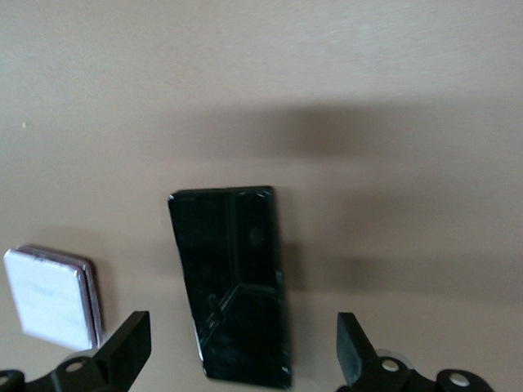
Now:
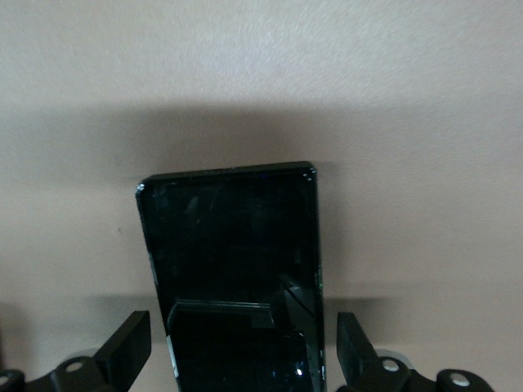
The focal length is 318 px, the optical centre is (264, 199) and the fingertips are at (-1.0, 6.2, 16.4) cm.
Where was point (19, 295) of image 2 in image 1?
[105, 253]
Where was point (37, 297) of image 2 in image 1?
[116, 255]
